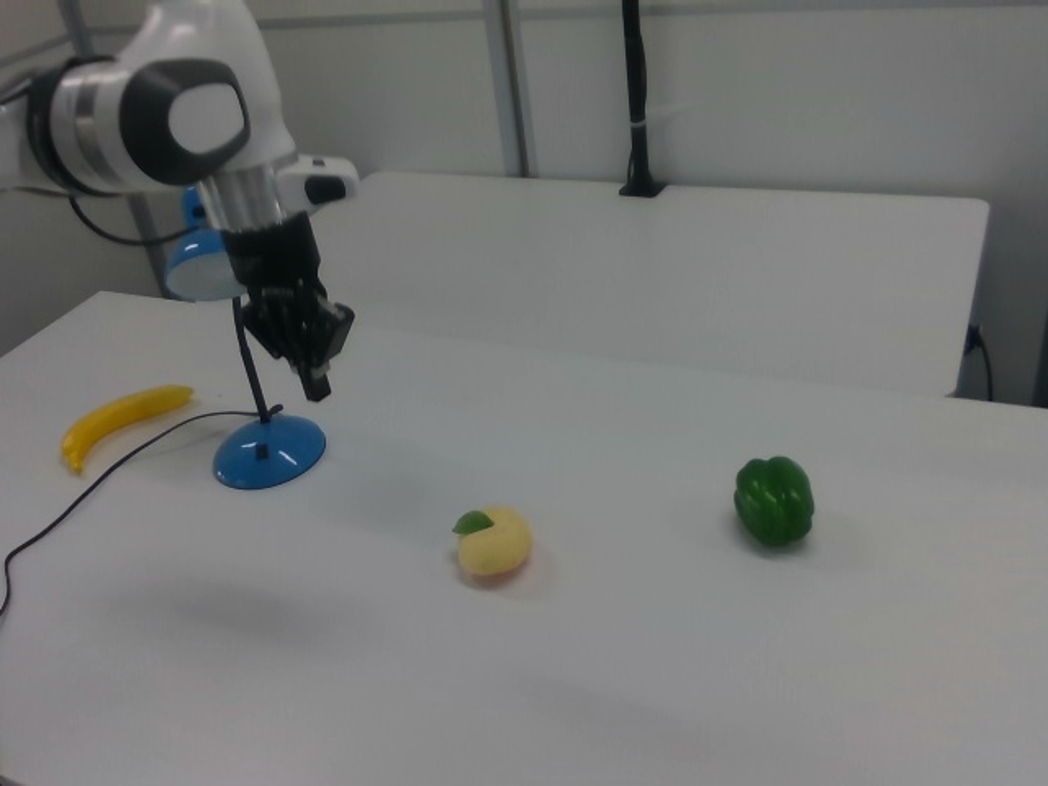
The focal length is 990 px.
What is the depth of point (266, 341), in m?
0.917
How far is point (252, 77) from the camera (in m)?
0.776
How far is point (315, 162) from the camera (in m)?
0.833
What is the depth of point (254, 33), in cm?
78.0
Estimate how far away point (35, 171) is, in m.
0.744
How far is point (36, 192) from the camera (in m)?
0.772
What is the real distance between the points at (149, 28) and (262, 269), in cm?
20.2
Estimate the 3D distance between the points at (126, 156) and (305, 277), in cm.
19.2
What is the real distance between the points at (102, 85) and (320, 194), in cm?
18.7
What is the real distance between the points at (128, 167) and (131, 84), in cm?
5.8
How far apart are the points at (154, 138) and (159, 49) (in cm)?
7.2
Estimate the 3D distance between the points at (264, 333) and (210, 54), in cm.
26.2
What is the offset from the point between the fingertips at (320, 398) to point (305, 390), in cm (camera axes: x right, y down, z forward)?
-1.1, -0.8, -1.2
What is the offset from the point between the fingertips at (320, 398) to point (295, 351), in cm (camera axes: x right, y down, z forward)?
-1.6, -4.3, -2.9
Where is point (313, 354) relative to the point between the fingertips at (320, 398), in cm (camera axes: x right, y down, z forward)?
0.4, -4.0, -4.6
